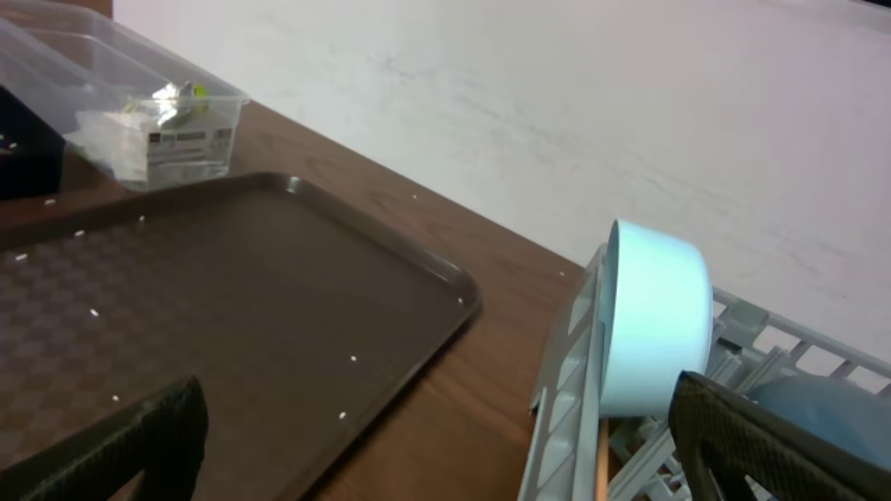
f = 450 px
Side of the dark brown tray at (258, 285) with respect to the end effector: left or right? Left
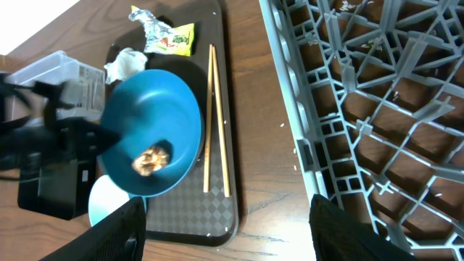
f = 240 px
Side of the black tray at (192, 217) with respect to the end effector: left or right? Left
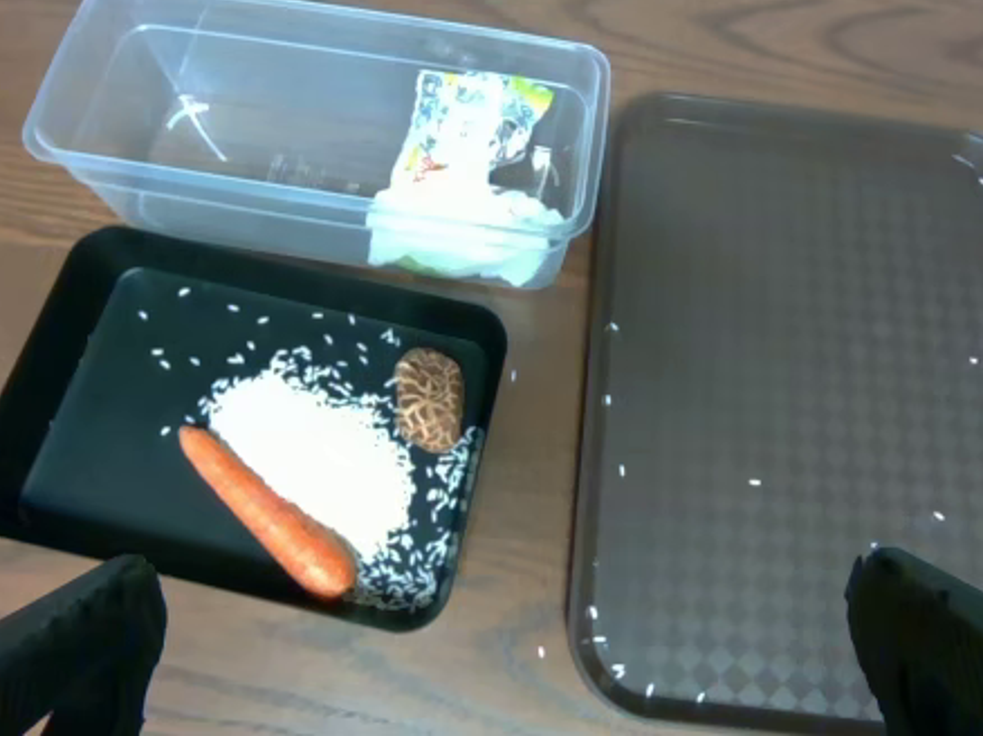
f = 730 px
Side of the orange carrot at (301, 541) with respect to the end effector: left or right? Left
